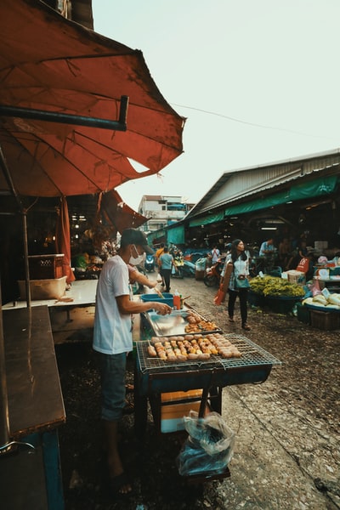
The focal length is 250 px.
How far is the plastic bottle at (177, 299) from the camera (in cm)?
391.6
